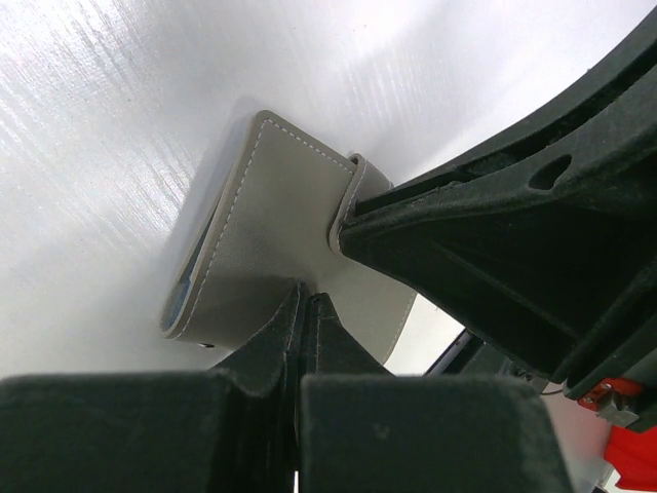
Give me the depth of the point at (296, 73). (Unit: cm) I'd say 14.0 centimetres.
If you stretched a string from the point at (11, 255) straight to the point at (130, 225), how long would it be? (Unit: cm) Around 3.0 centimetres.
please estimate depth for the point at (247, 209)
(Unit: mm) Around 127 millimetres.
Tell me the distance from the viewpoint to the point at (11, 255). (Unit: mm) Close to 103 millimetres.
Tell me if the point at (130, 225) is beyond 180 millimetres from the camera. no
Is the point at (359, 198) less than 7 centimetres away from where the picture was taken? no
